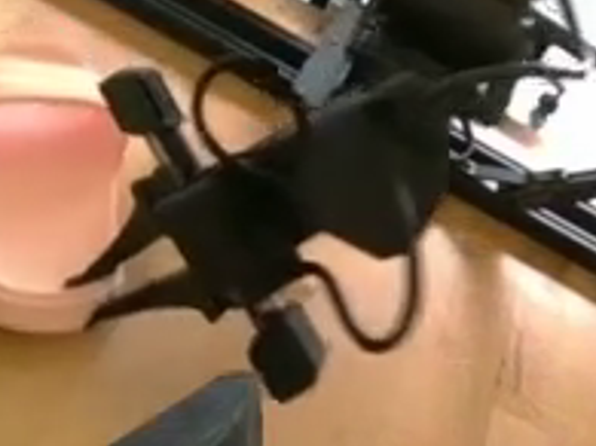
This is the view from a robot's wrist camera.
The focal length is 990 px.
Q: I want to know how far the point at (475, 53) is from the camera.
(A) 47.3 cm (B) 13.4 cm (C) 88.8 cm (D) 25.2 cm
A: A
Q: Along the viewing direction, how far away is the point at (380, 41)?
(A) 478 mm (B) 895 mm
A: A
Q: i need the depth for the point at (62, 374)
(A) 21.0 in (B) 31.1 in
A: A
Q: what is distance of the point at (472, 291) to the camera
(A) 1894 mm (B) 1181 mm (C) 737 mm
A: C
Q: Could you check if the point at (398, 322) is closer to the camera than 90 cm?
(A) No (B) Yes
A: B
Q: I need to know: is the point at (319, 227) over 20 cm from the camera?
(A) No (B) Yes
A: B
